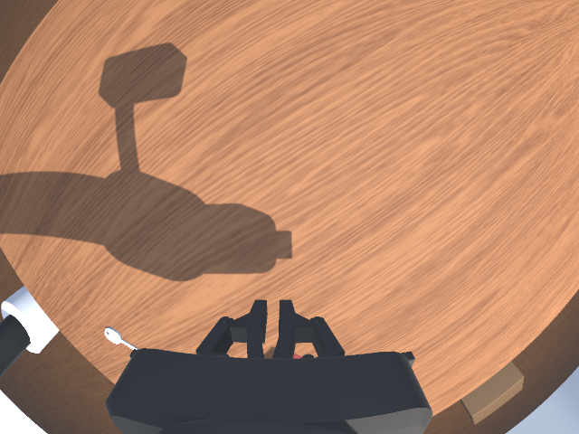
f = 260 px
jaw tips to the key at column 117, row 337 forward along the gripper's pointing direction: 4 centimeters.
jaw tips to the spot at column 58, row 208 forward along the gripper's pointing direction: 4 centimeters.
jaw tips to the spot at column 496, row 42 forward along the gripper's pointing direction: 6 centimeters.
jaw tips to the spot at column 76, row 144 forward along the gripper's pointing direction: 4 centimeters.
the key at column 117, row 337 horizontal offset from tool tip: Left by 18 centimeters.
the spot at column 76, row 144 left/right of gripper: Left.
